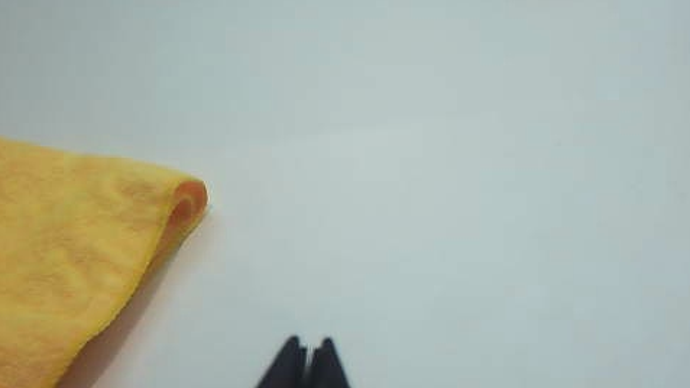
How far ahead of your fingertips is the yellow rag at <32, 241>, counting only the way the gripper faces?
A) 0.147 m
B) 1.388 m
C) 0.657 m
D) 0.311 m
A
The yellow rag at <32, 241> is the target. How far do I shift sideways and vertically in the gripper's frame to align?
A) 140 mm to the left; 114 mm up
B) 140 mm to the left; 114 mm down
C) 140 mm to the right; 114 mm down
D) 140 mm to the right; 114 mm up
B
